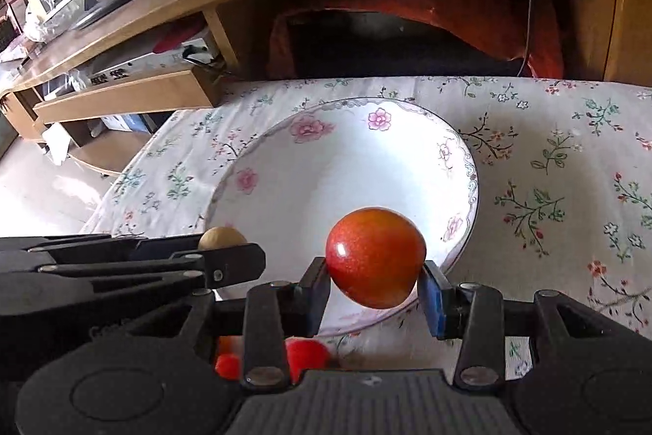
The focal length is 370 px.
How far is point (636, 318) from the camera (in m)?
0.153
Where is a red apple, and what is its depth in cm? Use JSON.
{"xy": [375, 250], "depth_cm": 12.7}
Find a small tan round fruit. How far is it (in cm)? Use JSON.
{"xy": [217, 237], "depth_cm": 18.1}
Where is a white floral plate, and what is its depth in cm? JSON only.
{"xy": [339, 157], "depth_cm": 27.9}
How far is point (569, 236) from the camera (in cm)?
19.9
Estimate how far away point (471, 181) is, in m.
0.206
